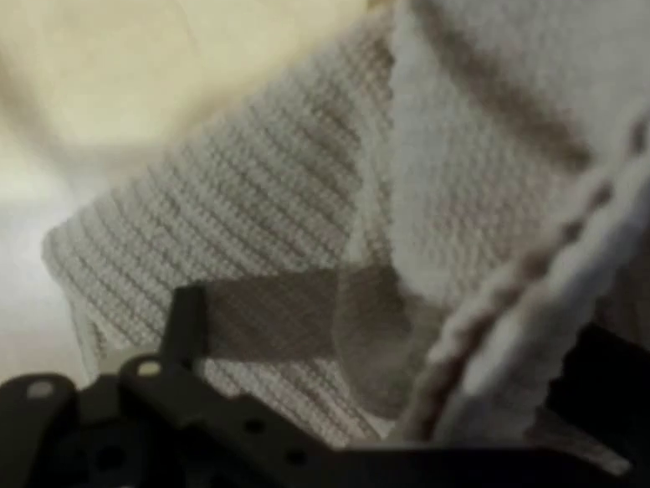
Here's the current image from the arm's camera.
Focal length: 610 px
Operator: What's the distance between the spot at pixel [478, 182] and the towel located at [237, 214] (cm)? No need to be exact. Return JSON.
Robot: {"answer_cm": 6}
Operator: how far is it the spot at pixel [200, 41] to the spot at pixel [23, 469]
Measure in cm. No need to be exact. Return JSON.
Robot: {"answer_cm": 11}
Operator: Give the depth of the spot at pixel [200, 41] relative to the camera. Measure in cm. No need to be exact. Return JSON.
Robot: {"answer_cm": 16}
